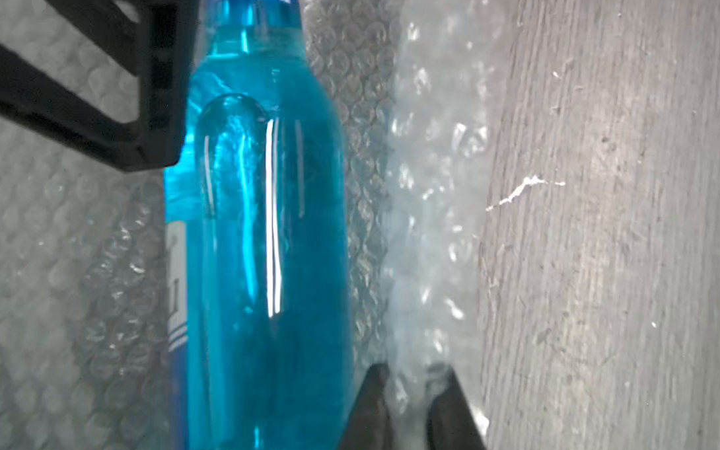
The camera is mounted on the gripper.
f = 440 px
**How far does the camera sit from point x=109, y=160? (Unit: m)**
0.111 metres.

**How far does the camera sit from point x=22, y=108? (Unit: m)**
0.094 metres.

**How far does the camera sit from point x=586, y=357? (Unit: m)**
0.164 metres.

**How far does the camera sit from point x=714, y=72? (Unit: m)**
0.155 metres.

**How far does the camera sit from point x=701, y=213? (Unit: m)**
0.158 metres.

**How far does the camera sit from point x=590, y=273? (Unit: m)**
0.163 metres.

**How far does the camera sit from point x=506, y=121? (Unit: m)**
0.163 metres.

